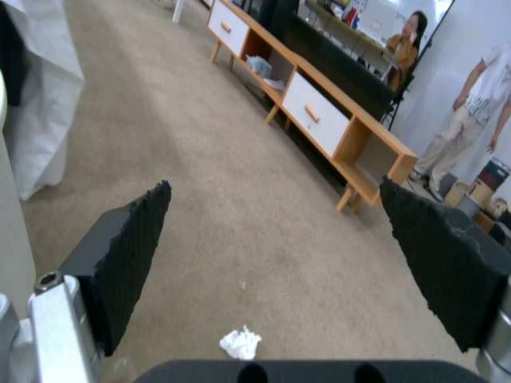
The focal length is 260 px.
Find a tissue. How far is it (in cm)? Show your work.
Location: (240, 343)
Edge pixels: (228, 334), (255, 353)
Size in pixels = sqrt((255 - 228)^2 + (353 - 334)^2) = 33 px
Physical size ≈ 7.5 cm
Depth = focal length * physical size / size in pixels = 260 * 7.5 / 33 = 59.1 cm
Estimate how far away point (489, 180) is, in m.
2.826
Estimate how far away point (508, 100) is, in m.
3.013
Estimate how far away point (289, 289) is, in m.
0.853
